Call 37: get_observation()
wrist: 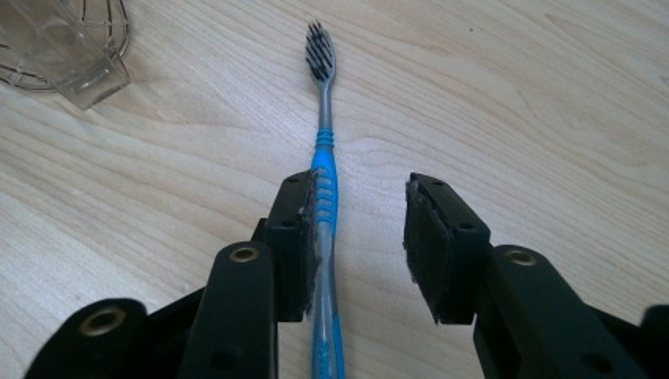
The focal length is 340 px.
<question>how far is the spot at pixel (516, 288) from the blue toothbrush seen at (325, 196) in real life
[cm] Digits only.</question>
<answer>9.2</answer>
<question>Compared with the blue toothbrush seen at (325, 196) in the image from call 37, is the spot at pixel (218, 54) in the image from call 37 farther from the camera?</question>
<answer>yep</answer>
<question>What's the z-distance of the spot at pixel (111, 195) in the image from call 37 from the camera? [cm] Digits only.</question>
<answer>15.0</answer>
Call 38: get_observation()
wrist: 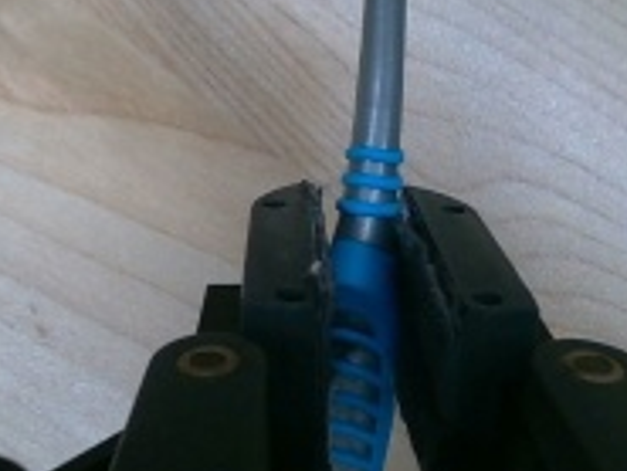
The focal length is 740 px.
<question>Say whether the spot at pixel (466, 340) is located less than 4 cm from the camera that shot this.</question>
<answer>nope</answer>
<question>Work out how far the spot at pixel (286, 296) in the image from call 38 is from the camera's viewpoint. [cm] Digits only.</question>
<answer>8.1</answer>
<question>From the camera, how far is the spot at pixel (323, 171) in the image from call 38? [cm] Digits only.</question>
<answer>14.4</answer>
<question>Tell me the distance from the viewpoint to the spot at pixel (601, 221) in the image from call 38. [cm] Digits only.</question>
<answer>14.7</answer>
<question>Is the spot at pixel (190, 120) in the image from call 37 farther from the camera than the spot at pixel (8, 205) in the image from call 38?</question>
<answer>yep</answer>
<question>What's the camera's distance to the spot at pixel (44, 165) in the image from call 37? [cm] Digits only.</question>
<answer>15.1</answer>
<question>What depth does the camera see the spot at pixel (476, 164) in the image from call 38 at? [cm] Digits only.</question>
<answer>14.6</answer>
